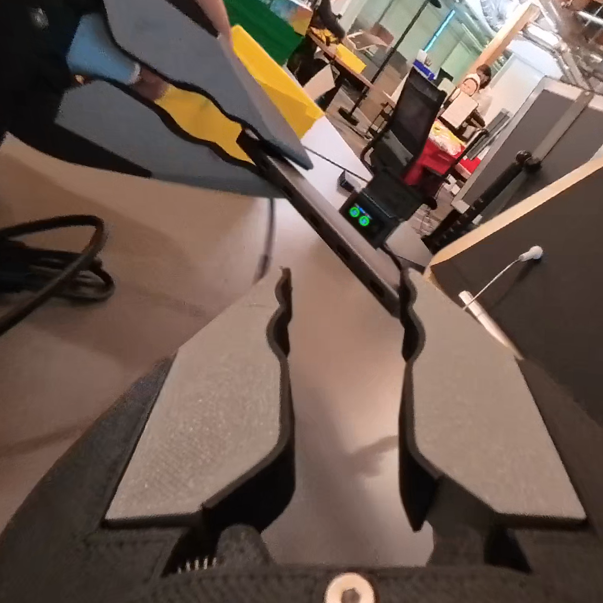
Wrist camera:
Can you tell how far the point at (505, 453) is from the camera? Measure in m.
I'd say 0.068 m.
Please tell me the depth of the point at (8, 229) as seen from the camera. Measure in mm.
About 221 mm.
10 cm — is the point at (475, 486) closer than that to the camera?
Yes
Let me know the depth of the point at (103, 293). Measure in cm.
I'd estimate 25.8 cm.
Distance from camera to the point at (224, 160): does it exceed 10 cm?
Yes
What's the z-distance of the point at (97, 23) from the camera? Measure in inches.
About 7.4 in from the camera.
